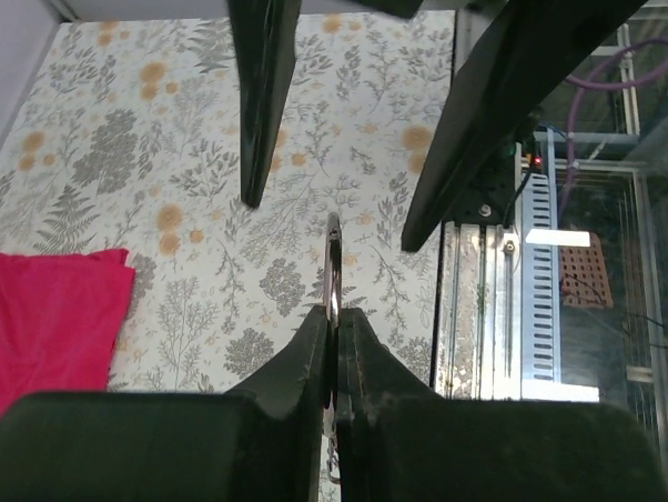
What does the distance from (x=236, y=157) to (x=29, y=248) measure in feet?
1.069

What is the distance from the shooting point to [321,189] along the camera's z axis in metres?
0.577

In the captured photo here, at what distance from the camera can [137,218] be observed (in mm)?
609

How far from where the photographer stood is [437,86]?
2.002ft

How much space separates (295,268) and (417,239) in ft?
1.346

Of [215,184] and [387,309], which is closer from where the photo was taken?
[387,309]

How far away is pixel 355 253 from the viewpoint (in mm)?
534

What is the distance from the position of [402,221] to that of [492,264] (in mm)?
120

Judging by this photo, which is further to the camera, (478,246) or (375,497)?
(478,246)

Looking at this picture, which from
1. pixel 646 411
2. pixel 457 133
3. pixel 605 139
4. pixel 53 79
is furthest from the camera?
pixel 53 79

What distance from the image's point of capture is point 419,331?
0.486 meters

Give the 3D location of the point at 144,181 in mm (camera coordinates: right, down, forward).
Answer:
(-274, -100, 631)

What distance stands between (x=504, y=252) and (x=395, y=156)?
0.190 metres

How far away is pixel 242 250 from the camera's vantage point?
562mm

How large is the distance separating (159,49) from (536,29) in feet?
2.553

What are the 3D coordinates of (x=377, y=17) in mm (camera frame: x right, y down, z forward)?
(69, -366, 679)

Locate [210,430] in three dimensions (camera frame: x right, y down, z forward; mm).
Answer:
(-9, 13, 31)

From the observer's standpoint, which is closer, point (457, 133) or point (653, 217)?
point (457, 133)

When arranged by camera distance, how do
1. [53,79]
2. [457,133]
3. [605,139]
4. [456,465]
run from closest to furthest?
[456,465], [457,133], [605,139], [53,79]

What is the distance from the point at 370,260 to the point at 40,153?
1.831 feet

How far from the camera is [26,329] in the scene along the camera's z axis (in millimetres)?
558

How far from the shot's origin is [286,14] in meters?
0.109

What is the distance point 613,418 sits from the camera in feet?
0.105
